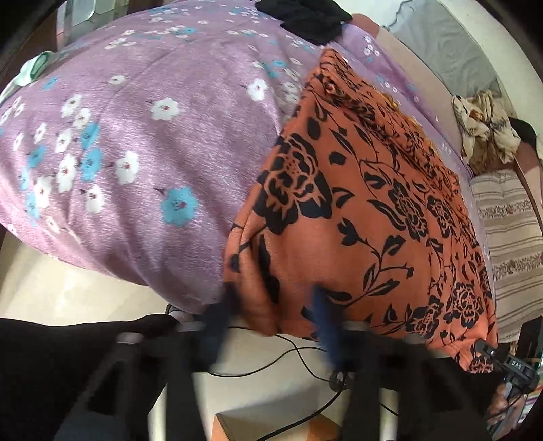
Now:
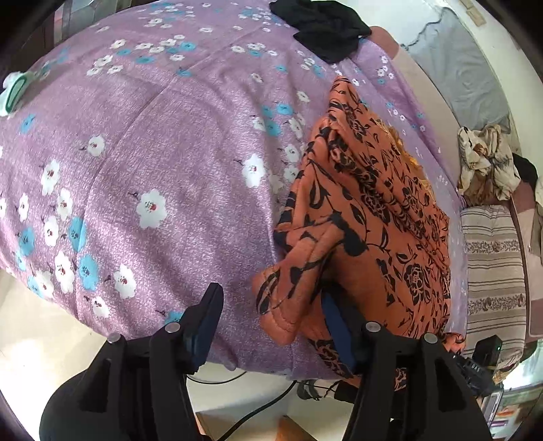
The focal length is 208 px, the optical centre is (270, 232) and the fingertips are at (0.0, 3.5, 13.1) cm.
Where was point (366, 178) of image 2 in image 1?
[364, 110]
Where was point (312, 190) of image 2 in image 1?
[315, 107]
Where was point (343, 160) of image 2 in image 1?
[338, 92]
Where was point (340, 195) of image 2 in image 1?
[343, 116]
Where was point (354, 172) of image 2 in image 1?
[351, 105]
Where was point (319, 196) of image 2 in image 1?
[322, 113]
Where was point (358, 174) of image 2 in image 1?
[356, 106]
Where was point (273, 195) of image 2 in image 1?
[278, 106]
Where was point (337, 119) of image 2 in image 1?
[329, 69]
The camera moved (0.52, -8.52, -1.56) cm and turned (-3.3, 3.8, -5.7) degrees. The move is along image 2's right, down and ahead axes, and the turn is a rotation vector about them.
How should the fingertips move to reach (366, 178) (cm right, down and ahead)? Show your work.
Same point in image 1: (364, 110)
Lens distortion: too large to triangulate
Estimated depth ≈ 22.1 cm
Right of the camera ≈ 11.3 cm
Down from the camera ≈ -6.4 cm
Offset = (right, down, depth) − fingertips = (11.3, -6.4, 22.1) − (0.0, 3.5, 13.1) = (11.3, -9.9, 9.0) cm
Would closing now pinch that exact spot? no
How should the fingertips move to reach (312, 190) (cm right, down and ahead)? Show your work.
Same point in image 1: (315, 107)
Lens distortion: too large to triangulate
Estimated depth ≈ 17.4 cm
Right of the camera ≈ 3.6 cm
Down from the camera ≈ -3.7 cm
Offset = (right, down, depth) − fingertips = (3.6, -3.7, 17.4) − (0.0, 3.5, 13.1) = (3.6, -7.2, 4.3) cm
Would closing now pinch that exact spot? no
